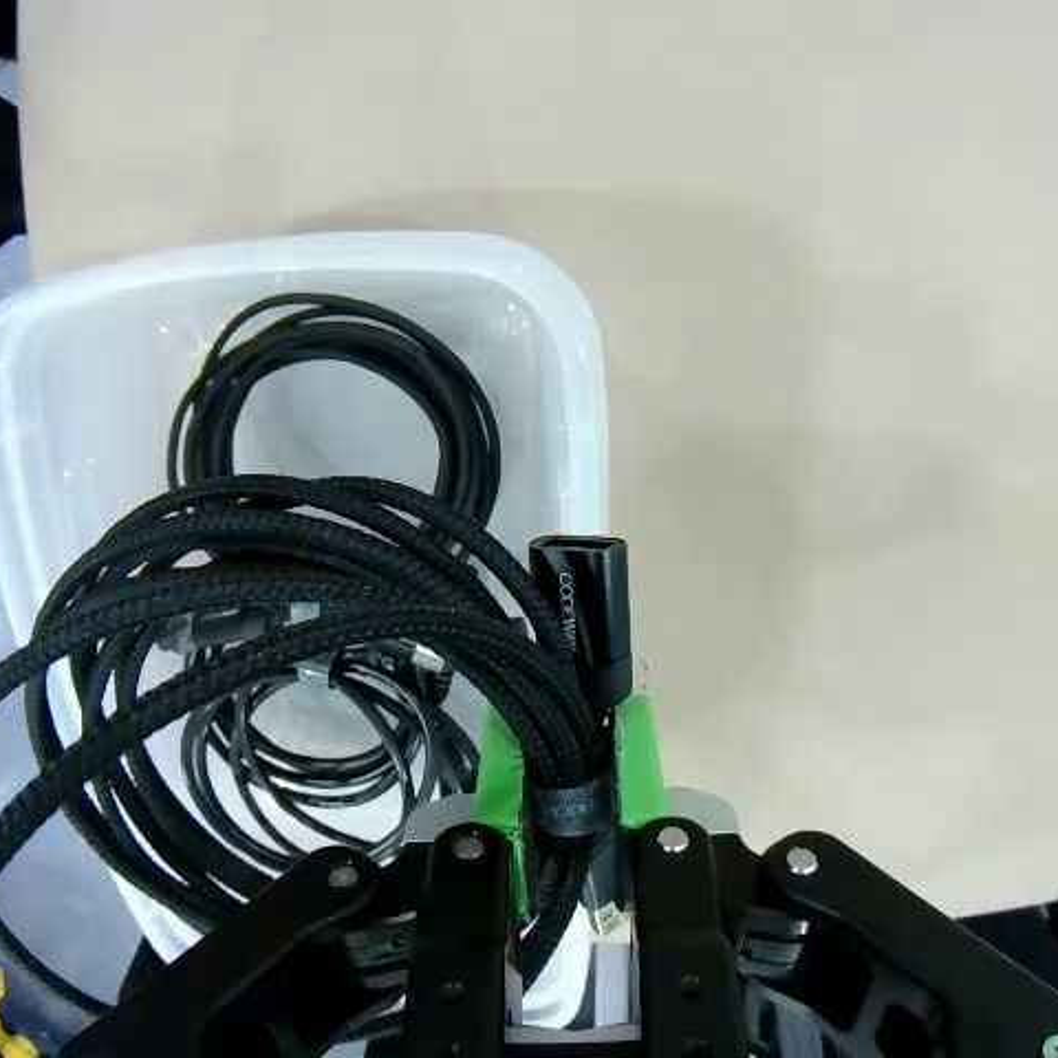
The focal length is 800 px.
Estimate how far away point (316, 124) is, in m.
0.278
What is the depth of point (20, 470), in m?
0.232
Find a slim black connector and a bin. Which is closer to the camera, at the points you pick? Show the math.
Slim black connector: pixel (587, 607), depth ≈ 13.6 cm
Bin: pixel (3, 397), depth ≈ 21.4 cm
Depths: 13.6 < 21.4
Closer: slim black connector
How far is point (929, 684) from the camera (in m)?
0.370
